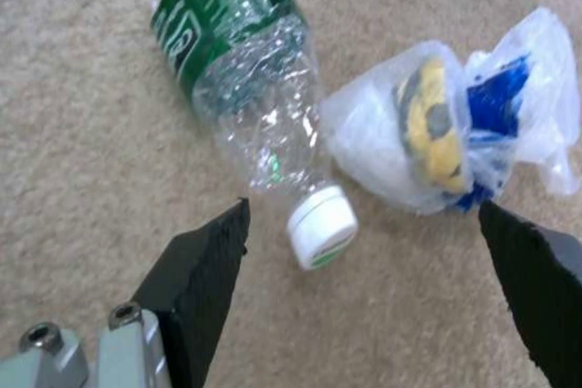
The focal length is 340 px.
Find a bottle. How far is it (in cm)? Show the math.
Pixel: (230, 27)
Endpoints: (213, 129), (318, 74)
Span in the image = √((318 − 213)² + (129 − 74)²) = 119 px
Actual span ≈ 6.2 cm
Distance from the camera = focal length × actual span / span in the image = 340 × 6.2 / 119 = 17.7 cm
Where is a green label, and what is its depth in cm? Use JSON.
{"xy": [211, 8], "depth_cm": 18.3}
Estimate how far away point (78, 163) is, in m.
0.178
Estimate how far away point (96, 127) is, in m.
0.187
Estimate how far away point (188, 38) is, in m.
0.185
